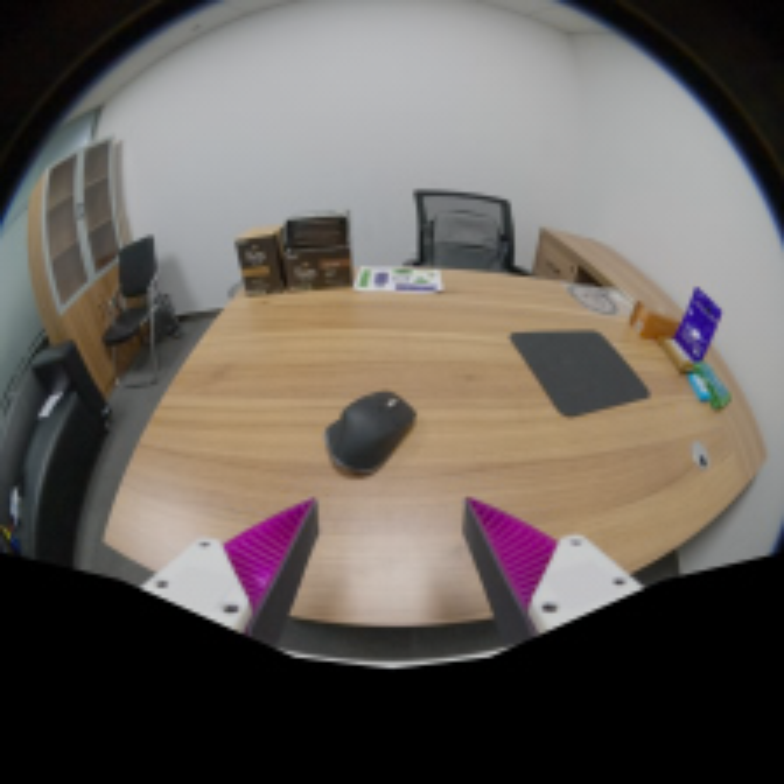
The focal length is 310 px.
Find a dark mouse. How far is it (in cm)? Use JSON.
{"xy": [369, 432], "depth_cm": 32.7}
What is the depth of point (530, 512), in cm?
29.2
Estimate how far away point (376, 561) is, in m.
0.258
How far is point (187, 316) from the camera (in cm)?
196.6
